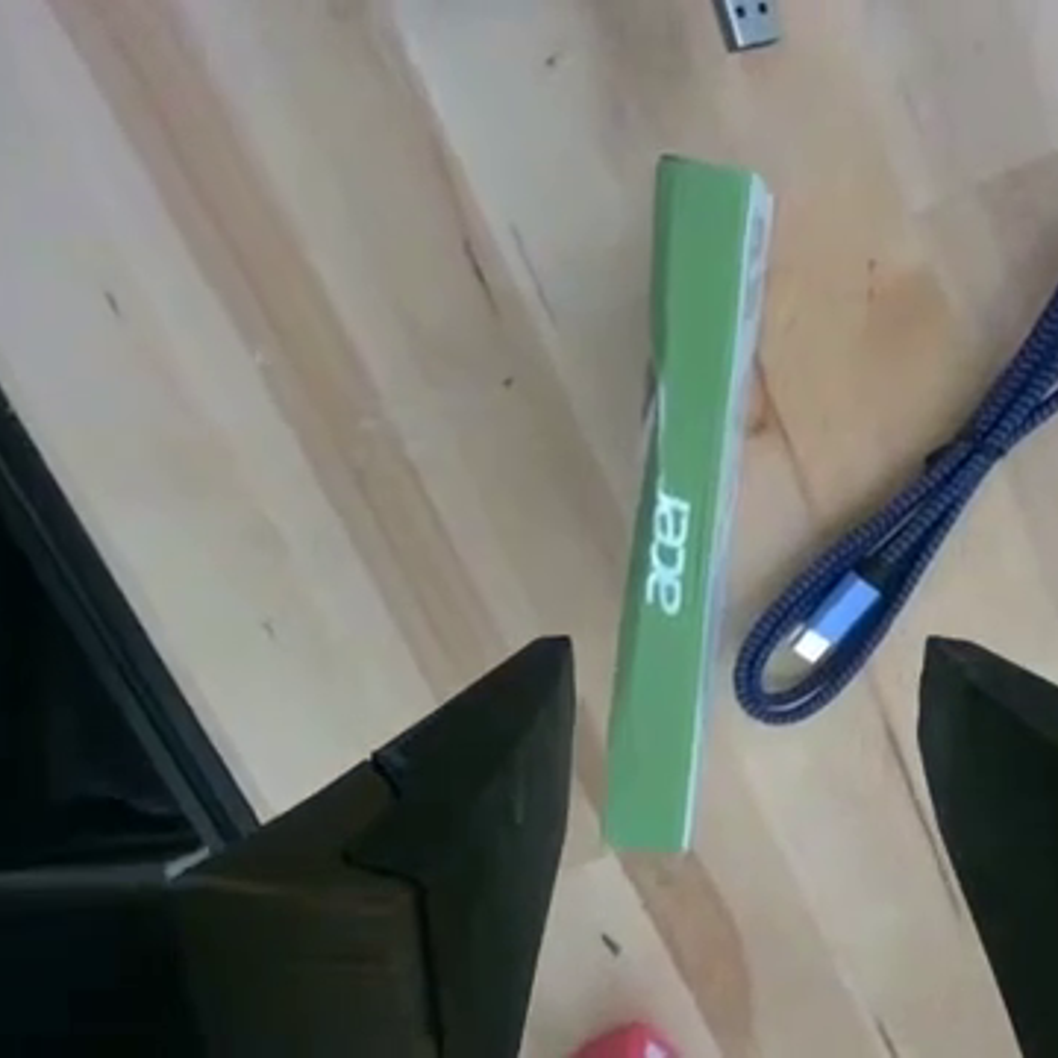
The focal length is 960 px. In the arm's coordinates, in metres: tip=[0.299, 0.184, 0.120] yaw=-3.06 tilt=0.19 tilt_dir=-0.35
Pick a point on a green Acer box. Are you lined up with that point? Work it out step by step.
Green Acer box: pixel (692, 636)
Going straight down, the gripper lands at: (807, 458)
Gap right in the image ≈ -0.015 m
Gap up in the image ≈ -0.013 m
Image right, in the arm's axes = (cos(yaw), sin(yaw)) = (cos(-3.06), sin(-3.06)) = (-0.997, -0.082)
Image up, in the arm's axes = (-sin(yaw), cos(yaw)) = (0.082, -0.997)
Move = gap right · image right + gap up · image up = -0.015 · (-0.997, -0.082) + (-0.013) · (0.082, -0.997) = (0.014, 0.014) m
Target = tip + move = (0.299, 0.184) + (0.014, 0.014) = (0.313, 0.198) m
Distance to move = √(0.014² + 0.014²) = 0.01980 m
Lined up (within 0.02 m)? 0.01980 < 0.02, so yes
